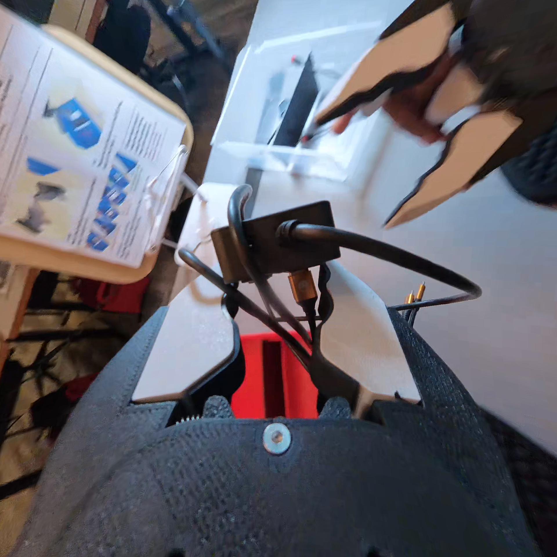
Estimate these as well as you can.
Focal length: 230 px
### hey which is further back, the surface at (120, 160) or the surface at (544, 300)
The surface at (120, 160).

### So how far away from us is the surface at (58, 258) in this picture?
About 372 millimeters.

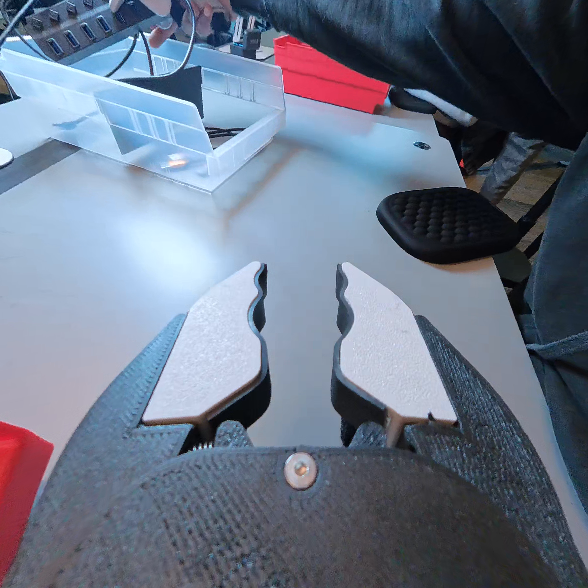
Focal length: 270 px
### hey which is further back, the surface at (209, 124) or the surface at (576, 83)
The surface at (209, 124).

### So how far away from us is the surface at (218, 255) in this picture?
About 281 millimeters.

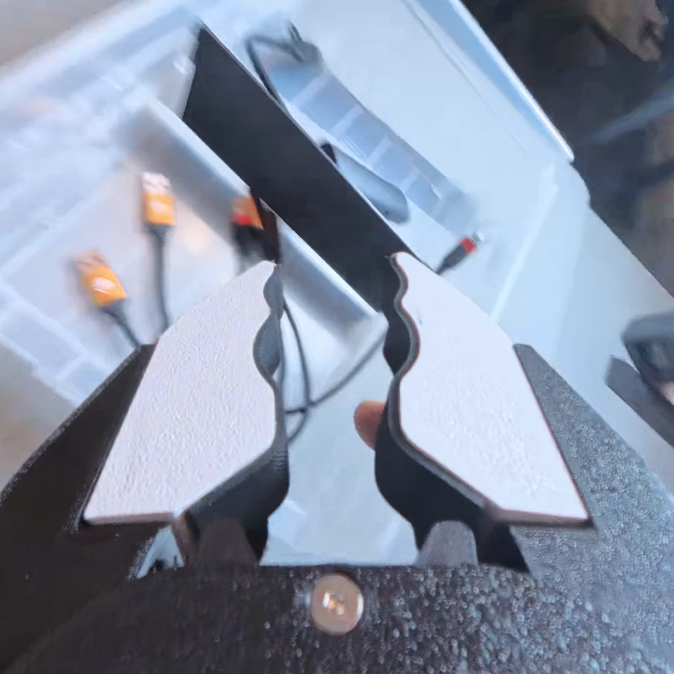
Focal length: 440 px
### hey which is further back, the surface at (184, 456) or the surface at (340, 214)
The surface at (340, 214).

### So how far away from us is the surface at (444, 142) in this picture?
About 330 millimeters.

